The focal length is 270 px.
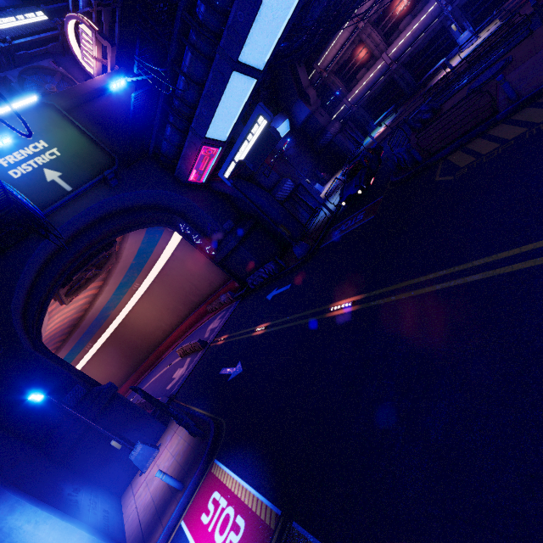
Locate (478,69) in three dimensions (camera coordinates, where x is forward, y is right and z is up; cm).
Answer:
(1636, 1250, 1214)

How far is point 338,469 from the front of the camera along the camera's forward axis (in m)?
5.50

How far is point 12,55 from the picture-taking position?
19578mm

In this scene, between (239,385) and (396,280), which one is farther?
(239,385)

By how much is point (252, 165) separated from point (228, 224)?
25.6 ft

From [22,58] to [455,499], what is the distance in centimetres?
3213

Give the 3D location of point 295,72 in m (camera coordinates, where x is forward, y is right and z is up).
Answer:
(27.09, 2.41, 19.85)

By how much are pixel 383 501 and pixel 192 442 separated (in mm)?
9140

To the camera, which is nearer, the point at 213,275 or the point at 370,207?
the point at 370,207

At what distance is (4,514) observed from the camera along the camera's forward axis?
727cm

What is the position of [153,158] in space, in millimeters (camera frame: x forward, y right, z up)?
(20078, -8690, 8376)

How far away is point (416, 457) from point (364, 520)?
134 cm

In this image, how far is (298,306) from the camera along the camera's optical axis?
42.5 ft

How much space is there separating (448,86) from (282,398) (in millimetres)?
23620

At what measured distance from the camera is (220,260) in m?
23.9

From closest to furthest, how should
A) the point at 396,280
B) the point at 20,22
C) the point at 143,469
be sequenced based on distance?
1. the point at 396,280
2. the point at 143,469
3. the point at 20,22

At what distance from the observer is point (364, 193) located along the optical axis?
17.2 meters

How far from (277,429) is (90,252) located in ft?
64.2

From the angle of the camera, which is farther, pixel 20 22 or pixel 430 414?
pixel 20 22

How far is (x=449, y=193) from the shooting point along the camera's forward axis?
9.38 m

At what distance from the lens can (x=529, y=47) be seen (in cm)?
1227

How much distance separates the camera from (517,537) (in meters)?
3.14

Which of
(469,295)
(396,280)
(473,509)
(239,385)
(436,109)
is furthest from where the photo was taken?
(436,109)
